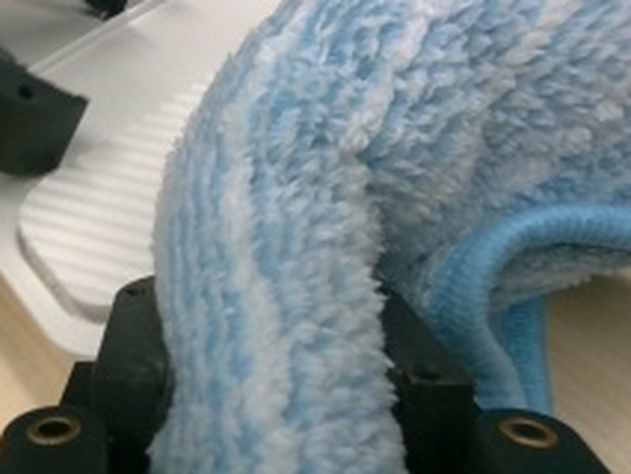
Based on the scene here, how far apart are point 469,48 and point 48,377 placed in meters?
0.098

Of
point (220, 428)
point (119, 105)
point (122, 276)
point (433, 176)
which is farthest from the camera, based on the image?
point (119, 105)

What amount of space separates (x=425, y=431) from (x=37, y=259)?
9.1 centimetres

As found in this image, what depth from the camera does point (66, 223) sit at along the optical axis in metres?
0.124

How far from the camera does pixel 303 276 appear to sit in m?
0.072

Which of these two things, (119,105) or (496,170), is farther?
(119,105)

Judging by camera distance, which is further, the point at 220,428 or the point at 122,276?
the point at 122,276

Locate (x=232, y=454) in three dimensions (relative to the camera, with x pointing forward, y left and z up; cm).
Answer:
(6.2, 0.8, -2.2)

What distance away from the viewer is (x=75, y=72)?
15.3cm

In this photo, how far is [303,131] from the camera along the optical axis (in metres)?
0.079

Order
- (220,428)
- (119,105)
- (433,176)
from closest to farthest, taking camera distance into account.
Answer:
(220,428) < (433,176) < (119,105)

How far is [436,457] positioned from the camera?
2.94 inches

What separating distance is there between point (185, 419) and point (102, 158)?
0.266ft

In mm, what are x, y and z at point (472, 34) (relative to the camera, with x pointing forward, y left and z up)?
(83, -18, 24)

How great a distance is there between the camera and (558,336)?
0.134 m

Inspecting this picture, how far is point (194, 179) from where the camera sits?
0.261 feet

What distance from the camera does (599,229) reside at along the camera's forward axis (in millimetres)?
90

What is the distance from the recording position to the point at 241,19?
165 millimetres

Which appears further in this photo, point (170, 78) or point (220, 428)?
point (170, 78)

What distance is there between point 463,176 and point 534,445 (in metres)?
0.035

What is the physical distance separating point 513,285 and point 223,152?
49 millimetres

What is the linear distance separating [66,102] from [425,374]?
0.081m

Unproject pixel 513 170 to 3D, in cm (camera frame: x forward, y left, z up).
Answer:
(9.2, -2.5, 0.9)
